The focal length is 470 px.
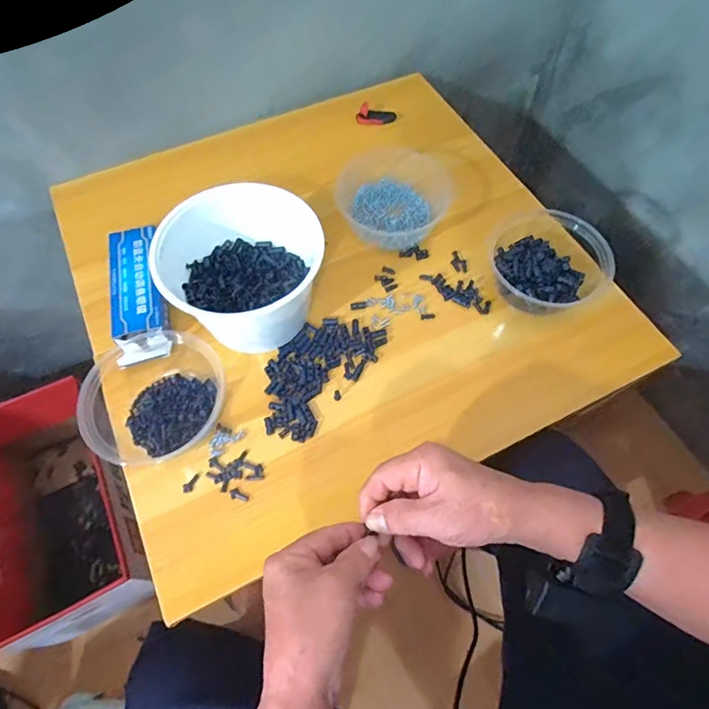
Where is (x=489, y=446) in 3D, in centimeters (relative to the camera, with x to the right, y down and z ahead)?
(14.0, 9.6, 48.9)

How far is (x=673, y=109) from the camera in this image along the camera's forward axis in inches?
27.96

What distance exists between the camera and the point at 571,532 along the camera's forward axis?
32.3 cm

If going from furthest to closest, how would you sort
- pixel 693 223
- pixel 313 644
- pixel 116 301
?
pixel 693 223, pixel 116 301, pixel 313 644

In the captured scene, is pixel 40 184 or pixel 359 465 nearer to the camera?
pixel 359 465

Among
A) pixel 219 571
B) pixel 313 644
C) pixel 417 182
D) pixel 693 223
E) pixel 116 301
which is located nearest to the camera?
pixel 313 644

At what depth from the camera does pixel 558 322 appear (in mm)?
539

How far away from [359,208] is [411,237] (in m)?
0.087

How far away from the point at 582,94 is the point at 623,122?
10.0 centimetres

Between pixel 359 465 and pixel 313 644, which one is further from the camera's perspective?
pixel 359 465

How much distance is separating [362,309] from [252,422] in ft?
0.594

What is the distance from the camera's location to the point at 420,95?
722 millimetres

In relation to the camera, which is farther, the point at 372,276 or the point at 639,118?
the point at 639,118

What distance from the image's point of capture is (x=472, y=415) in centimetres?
49.8

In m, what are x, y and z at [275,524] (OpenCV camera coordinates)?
(-0.076, 0.163, 0.452)

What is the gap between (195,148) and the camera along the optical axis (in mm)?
648

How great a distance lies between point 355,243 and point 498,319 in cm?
19.7

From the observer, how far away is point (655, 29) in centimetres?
69.2

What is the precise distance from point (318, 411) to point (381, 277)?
18.6 centimetres

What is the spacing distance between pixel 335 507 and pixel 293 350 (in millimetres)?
177

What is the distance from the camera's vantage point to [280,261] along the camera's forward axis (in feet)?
1.784

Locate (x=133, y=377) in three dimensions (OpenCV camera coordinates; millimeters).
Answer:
(-244, 26, 520)

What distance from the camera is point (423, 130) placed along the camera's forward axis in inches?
27.30
